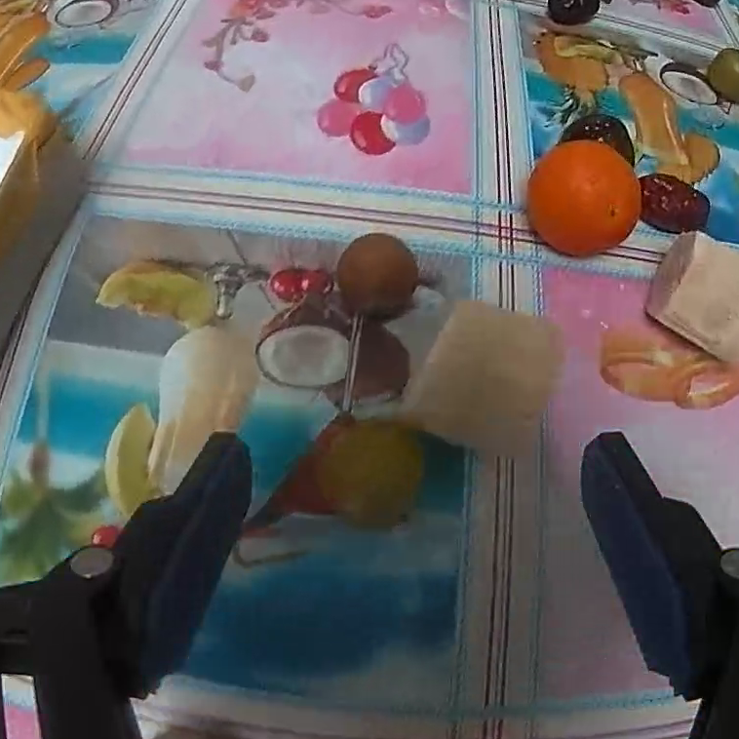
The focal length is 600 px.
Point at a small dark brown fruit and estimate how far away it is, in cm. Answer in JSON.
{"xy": [376, 267], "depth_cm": 15.3}
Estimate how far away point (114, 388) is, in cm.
14.7
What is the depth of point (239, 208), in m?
0.182
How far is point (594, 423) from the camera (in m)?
0.159
